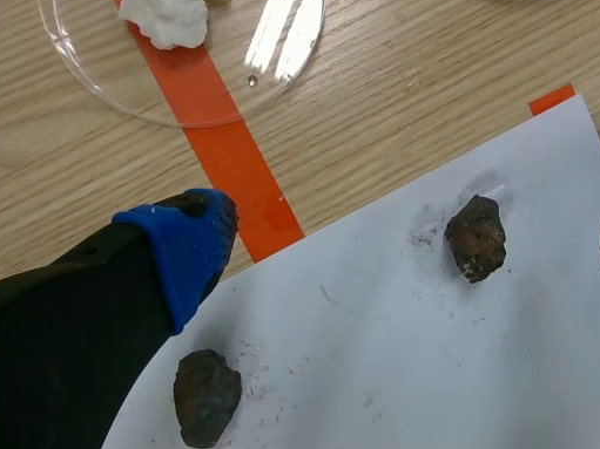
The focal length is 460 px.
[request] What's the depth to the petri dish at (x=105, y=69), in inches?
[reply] 6.1 inches.
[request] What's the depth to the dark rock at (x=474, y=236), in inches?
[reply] 6.0 inches.
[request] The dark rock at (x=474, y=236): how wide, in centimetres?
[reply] 1.9 centimetres.
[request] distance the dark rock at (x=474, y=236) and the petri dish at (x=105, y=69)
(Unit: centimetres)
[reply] 13.7 centimetres.
